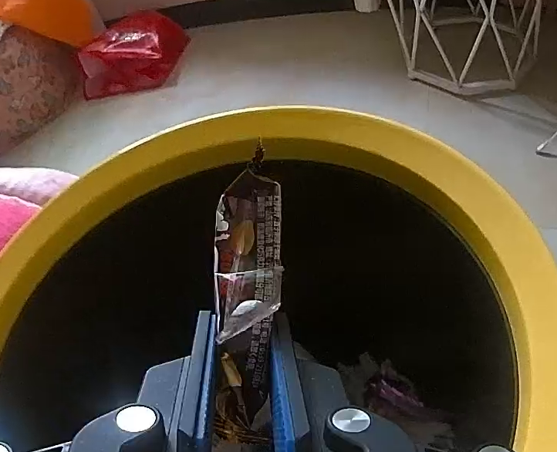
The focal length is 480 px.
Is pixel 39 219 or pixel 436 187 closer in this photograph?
pixel 436 187

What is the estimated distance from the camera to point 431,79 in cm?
100.6

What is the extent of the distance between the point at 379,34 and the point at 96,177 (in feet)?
3.744

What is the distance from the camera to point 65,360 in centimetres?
23.9

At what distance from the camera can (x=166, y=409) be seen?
8.3 centimetres

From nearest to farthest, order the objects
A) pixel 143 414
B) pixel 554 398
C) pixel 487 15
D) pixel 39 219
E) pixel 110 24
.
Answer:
pixel 143 414 < pixel 554 398 < pixel 39 219 < pixel 487 15 < pixel 110 24

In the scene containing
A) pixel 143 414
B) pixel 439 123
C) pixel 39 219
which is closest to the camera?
pixel 143 414

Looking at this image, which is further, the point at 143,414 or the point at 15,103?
the point at 15,103

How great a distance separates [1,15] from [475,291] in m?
1.489

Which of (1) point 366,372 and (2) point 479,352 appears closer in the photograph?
(2) point 479,352

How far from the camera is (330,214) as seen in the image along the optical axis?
24.6 centimetres

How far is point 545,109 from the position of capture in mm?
875

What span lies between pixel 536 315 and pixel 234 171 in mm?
166

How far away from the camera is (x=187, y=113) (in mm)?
1222

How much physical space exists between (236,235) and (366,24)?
129.2cm

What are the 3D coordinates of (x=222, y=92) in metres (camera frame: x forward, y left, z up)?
(1.238, 0.148, 0.359)

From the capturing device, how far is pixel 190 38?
1488 millimetres

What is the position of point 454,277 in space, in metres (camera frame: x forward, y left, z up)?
(0.198, -0.077, -0.023)

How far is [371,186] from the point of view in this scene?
0.220 m

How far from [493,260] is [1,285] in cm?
23.1

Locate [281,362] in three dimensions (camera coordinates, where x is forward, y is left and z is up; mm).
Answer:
(100, -1, -30)

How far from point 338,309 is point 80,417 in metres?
0.170

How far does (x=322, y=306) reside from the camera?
0.298 meters
